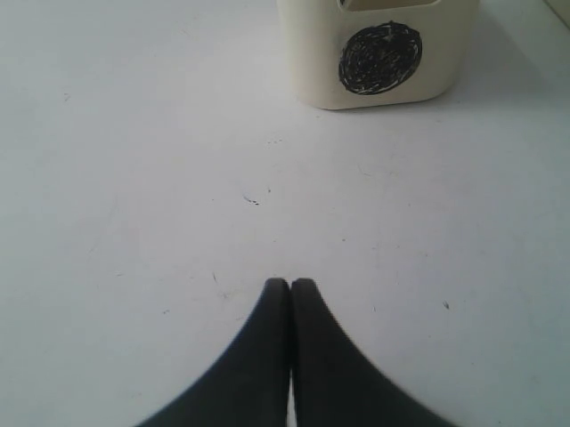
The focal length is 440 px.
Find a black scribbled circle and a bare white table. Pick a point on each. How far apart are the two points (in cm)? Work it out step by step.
Black scribbled circle: at (380, 59), depth ≈ 35.2 cm
Bare white table: at (134, 178), depth ≈ 35.0 cm
Offset in the image plane ≈ 21.9 cm
Depth offset = 35.2 - 35.0 = 0.2 cm
Total distance = sqrt(offset in the image plane^2 + depth offset^2) = sqrt(21.9^2 + 0.2^2) = 21.9 cm
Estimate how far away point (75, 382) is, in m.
0.231
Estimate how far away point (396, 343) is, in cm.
23.4
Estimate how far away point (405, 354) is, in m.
0.230
